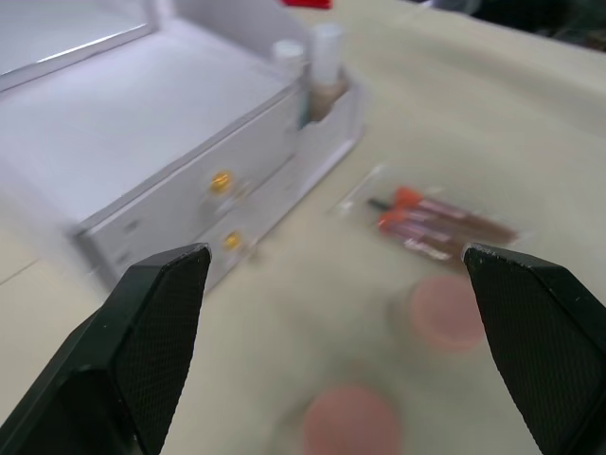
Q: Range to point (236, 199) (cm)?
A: Looks like 23.6 centimetres.
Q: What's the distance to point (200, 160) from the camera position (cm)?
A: That's 19.8 centimetres.
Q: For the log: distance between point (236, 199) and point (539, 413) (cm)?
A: It's about 19.5 centimetres.
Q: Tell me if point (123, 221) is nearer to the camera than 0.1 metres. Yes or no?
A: no
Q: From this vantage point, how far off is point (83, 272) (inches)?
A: It's 6.7 inches away.
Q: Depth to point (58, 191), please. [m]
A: 0.180 metres or so.
